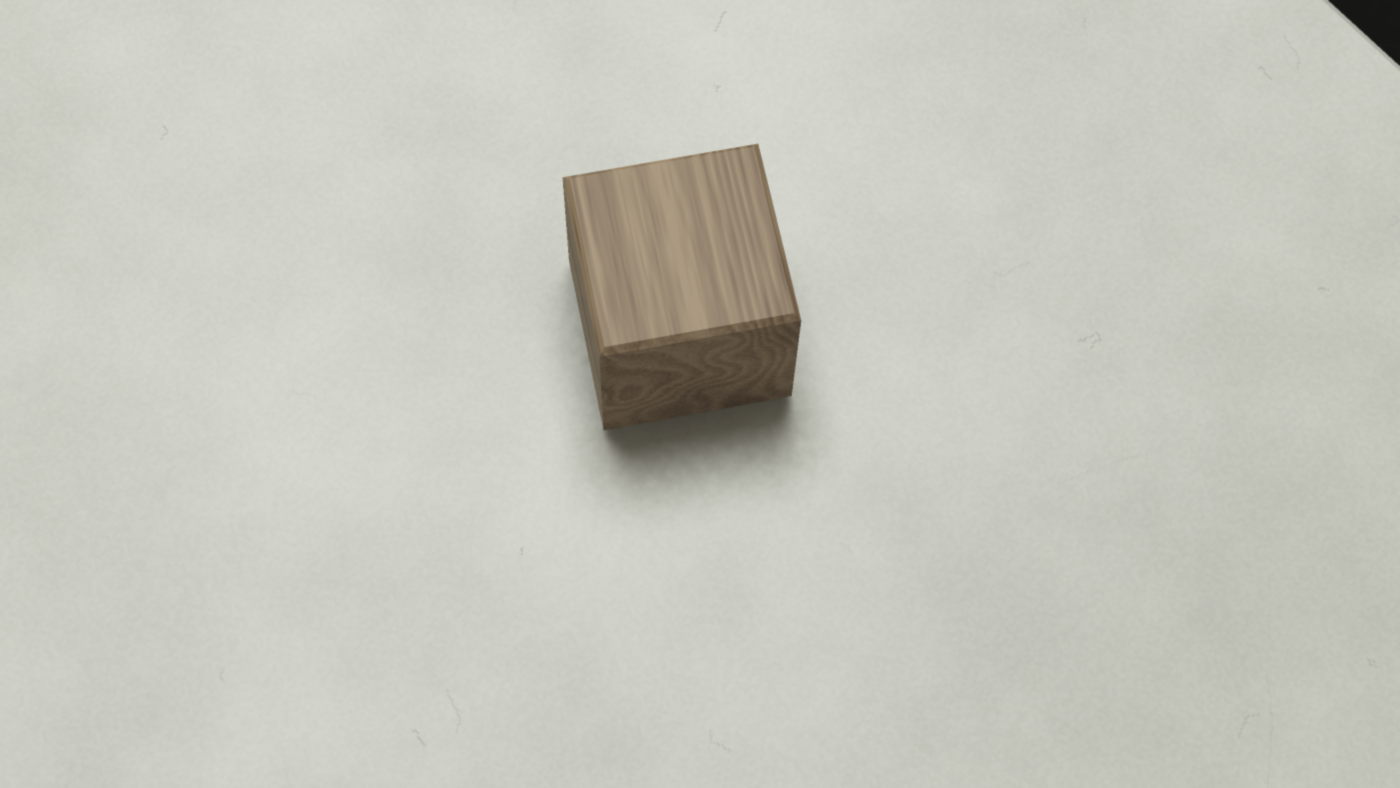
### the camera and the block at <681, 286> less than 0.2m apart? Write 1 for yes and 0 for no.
0

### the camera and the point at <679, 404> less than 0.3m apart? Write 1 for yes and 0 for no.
0

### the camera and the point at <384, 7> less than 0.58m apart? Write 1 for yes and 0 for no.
1

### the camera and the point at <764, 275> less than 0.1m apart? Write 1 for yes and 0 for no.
0

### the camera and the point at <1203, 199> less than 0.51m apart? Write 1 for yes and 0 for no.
1

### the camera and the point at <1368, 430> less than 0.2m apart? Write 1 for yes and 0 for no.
0

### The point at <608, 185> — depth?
Approximately 0.353m

